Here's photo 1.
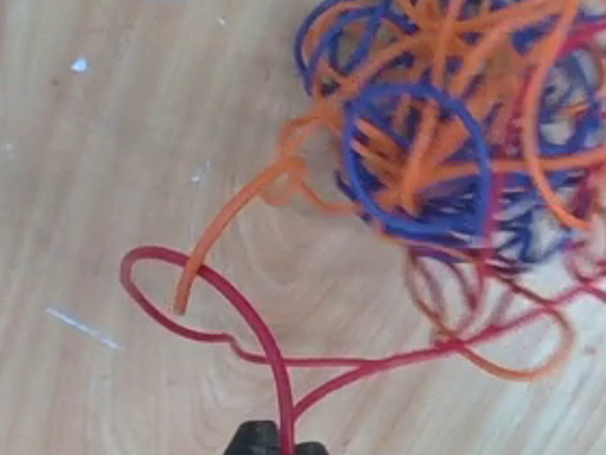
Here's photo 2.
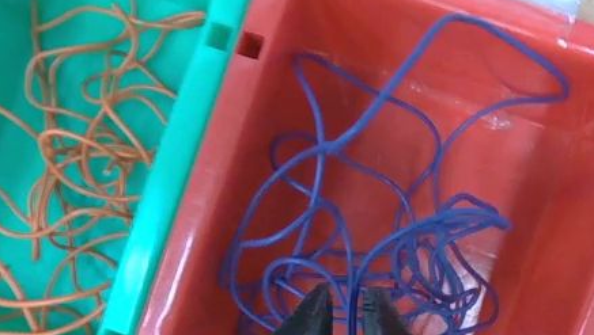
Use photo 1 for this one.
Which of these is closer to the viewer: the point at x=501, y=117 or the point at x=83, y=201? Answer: The point at x=501, y=117, I think.
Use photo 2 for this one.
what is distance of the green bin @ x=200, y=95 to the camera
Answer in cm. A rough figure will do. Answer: Roughly 17 cm.
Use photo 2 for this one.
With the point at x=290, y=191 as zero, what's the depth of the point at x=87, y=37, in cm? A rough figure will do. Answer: 4 cm.
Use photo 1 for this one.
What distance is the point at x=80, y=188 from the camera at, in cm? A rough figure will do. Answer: I'd say 25 cm.
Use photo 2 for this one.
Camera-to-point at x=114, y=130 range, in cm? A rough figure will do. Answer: I'd estimate 25 cm.
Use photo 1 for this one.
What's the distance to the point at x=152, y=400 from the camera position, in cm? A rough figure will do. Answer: It's roughly 26 cm from the lens.
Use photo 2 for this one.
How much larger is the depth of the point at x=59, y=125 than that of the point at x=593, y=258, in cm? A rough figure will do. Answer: It's 10 cm deeper.
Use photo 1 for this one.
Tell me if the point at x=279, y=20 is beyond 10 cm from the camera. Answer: Yes.
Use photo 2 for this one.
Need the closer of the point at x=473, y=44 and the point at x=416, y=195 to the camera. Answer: The point at x=473, y=44 is closer.
